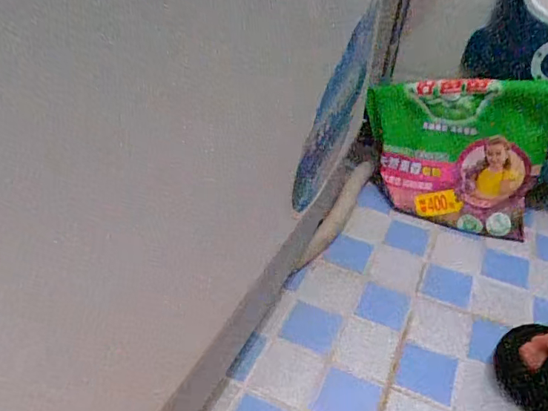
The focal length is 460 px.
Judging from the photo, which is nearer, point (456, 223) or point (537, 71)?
point (537, 71)

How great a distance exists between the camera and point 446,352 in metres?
0.57

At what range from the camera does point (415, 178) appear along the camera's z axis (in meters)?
0.77

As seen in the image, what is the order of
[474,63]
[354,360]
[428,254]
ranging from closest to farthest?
[354,360] < [428,254] < [474,63]

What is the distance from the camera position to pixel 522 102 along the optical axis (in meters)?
0.65

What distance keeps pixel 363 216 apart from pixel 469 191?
0.18m

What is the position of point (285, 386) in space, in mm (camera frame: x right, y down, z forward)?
(13, 210, 533)

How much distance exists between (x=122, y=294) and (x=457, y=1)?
70.7 cm

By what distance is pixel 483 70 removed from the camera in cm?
95.6

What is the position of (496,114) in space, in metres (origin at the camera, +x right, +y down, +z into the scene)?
(0.336, -0.137, 0.671)

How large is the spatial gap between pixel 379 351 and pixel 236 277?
23.7 cm

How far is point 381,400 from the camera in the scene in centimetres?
52.0

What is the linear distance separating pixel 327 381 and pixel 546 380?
24.8 cm

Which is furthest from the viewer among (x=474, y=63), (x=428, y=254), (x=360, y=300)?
(x=474, y=63)

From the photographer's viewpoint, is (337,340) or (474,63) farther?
(474,63)

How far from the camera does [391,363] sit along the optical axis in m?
0.56

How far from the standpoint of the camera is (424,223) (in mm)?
766

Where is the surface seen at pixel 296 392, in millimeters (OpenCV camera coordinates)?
(27, 215, 527)

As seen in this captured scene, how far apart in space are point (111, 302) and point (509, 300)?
552mm

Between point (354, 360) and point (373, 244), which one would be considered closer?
point (354, 360)

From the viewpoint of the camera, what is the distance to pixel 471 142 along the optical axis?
0.71 meters

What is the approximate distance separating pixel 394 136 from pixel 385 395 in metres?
0.42

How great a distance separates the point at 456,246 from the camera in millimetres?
724
